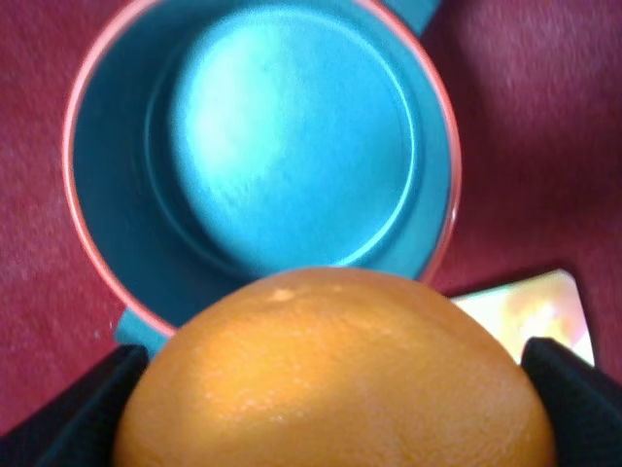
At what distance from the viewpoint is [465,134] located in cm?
27.9

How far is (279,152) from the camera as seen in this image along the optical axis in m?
0.284

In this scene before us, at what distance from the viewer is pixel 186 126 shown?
28.3 centimetres

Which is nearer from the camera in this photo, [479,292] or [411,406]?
[411,406]

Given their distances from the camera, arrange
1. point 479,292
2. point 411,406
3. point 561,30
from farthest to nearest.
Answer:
point 479,292 → point 561,30 → point 411,406

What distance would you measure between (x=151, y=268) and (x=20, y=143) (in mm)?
102

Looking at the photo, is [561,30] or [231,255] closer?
[561,30]

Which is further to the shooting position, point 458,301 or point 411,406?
point 458,301

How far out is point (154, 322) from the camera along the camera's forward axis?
0.781ft

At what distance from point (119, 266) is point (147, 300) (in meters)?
0.018

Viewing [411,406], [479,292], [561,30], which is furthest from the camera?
[479,292]

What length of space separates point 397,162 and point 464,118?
1.43 inches

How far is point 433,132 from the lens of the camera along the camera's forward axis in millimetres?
239

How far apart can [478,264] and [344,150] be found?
8.9 centimetres

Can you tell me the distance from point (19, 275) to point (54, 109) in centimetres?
9.2

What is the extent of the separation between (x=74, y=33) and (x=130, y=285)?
0.413 feet

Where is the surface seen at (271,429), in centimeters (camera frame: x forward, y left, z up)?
(8.1, 0.5, -2.7)

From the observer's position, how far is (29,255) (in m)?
0.313

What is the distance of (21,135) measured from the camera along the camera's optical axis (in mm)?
294

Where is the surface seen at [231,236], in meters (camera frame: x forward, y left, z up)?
(0.298, 0.040, -0.003)

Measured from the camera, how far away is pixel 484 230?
29.3 cm

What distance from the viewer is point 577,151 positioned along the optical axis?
278 millimetres

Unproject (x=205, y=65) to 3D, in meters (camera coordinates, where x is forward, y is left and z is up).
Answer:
(0.274, 0.049, 0.076)
